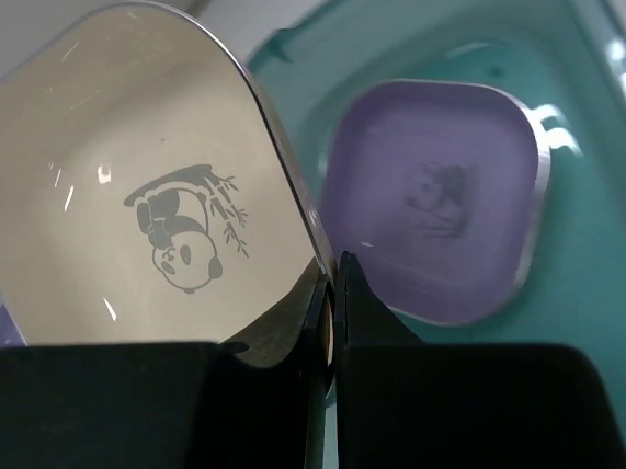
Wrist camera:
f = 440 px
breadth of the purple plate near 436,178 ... 0.146 metres.
